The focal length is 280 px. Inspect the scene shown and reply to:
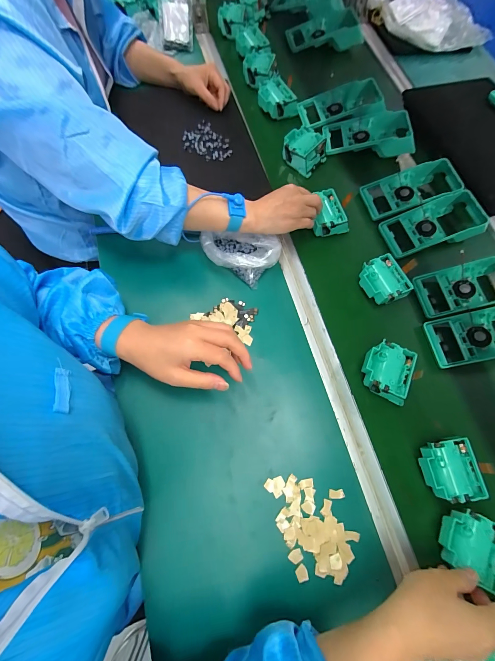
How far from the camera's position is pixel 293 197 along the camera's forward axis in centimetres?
45.6

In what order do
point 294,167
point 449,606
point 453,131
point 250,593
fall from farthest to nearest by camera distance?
point 453,131
point 294,167
point 250,593
point 449,606

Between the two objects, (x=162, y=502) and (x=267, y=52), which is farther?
(x=267, y=52)

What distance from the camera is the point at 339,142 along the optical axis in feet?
2.10

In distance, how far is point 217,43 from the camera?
0.78m

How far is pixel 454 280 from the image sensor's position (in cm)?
51.6

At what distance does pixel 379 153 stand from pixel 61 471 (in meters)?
0.77

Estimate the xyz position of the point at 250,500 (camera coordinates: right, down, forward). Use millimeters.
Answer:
(3, 226, 375)

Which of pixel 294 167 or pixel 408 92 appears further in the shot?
pixel 408 92

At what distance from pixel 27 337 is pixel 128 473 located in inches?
6.69

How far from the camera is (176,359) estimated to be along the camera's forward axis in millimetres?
324

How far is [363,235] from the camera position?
0.56 metres

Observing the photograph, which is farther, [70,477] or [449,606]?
[449,606]

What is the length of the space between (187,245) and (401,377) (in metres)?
0.40

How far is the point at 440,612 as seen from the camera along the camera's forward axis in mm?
275

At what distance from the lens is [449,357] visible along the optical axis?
18.72 inches

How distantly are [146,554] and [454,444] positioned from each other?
0.42 m

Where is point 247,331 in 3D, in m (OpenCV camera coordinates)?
(0.000, 0.002, 0.455)

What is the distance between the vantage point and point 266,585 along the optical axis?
0.35 meters

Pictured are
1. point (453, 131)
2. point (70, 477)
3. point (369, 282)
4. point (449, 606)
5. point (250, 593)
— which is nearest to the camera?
point (70, 477)

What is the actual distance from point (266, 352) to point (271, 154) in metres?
0.53

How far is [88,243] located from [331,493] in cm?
63.4

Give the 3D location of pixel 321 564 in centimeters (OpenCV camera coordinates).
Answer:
(9.3, 29.5, 35.5)
